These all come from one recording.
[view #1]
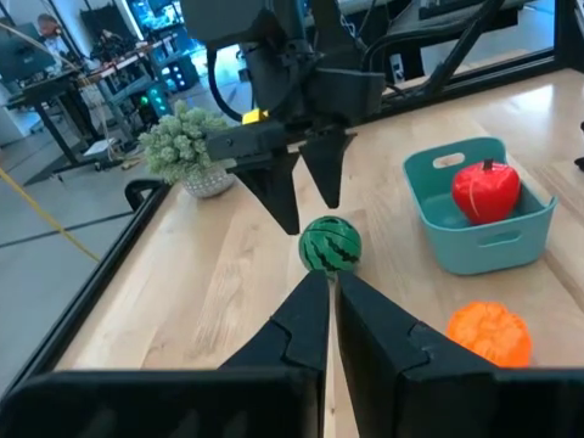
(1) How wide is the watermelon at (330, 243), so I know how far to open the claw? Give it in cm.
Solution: 5.8 cm
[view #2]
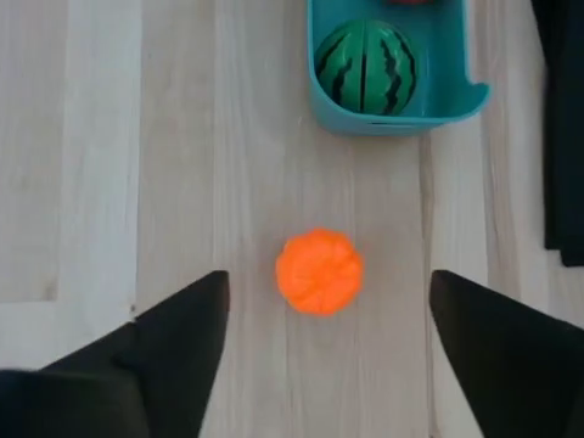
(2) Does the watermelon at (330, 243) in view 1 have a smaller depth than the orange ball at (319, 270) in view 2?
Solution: No
